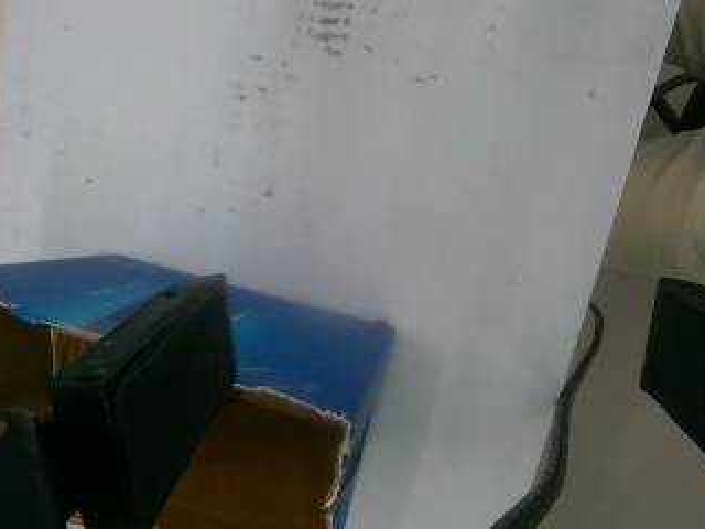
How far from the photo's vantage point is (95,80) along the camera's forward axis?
0.400m

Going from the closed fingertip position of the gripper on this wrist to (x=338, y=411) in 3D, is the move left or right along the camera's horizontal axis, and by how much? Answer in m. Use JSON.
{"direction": "left", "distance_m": 0.025}

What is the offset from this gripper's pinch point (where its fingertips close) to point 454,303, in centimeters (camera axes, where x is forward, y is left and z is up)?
(24.9, -6.0, -2.2)

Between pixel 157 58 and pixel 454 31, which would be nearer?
pixel 454 31

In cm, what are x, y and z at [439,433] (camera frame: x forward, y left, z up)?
(37.6, -7.0, -13.4)

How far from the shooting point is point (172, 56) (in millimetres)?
384

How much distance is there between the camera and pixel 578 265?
0.340 metres

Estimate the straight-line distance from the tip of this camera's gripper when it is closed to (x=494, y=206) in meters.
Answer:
0.255

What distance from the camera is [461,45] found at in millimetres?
339

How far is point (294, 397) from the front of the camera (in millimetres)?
227

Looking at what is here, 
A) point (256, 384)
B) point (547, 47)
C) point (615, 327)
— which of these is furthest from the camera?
point (615, 327)

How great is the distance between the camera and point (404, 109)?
352mm

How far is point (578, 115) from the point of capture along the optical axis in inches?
12.94

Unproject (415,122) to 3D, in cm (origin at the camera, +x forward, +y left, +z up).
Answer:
(35.1, -4.7, 10.5)

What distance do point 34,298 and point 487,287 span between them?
11.31 inches

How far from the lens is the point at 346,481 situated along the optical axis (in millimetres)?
238

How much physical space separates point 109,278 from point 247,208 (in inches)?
4.33

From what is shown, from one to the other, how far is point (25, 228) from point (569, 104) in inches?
17.83

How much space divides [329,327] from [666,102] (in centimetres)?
77.7

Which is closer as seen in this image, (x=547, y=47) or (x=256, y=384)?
(x=256, y=384)

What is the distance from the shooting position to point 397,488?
389mm

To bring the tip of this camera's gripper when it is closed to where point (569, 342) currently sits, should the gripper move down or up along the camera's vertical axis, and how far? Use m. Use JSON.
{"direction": "down", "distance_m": 0.051}

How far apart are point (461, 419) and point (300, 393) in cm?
18.7

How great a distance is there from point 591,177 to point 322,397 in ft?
0.809

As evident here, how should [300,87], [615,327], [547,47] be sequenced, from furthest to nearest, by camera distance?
[615,327]
[300,87]
[547,47]

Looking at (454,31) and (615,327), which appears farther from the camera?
(615,327)

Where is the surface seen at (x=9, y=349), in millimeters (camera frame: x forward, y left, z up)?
(329, 223, -56)
